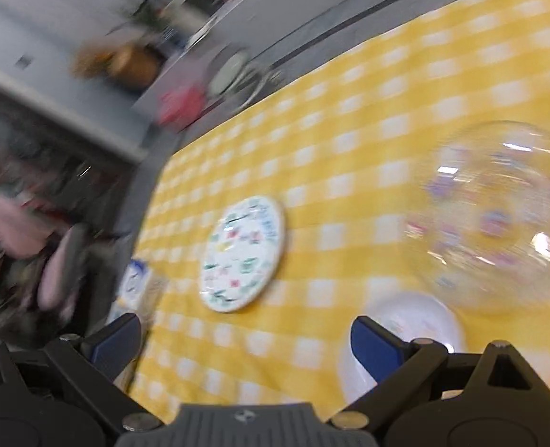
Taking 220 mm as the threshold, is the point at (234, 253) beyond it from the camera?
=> yes
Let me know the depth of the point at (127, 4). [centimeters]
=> Roughly 183.5 cm from the viewpoint.
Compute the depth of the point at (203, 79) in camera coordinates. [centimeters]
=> The camera is 207.7 cm from the point at (203, 79).
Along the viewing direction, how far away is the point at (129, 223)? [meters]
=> 2.285 m or so.
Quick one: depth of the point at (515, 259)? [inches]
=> 7.9 in, roughly.
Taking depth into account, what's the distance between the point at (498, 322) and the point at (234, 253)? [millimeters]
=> That's roughly 316 mm.
